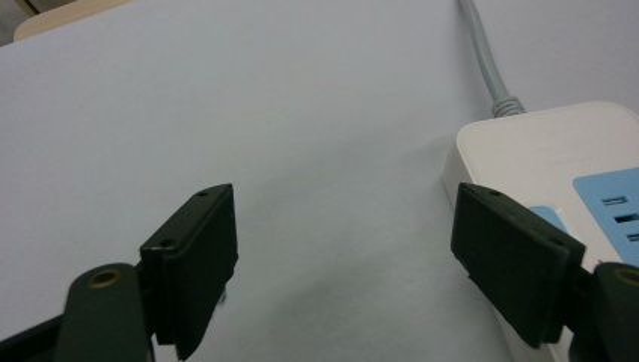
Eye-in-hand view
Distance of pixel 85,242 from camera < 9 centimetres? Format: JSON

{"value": false}

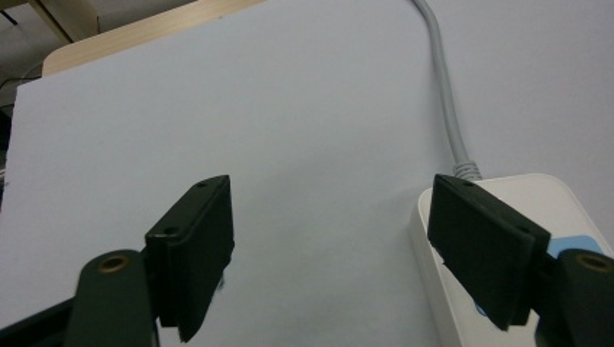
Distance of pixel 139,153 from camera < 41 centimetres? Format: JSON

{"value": true}

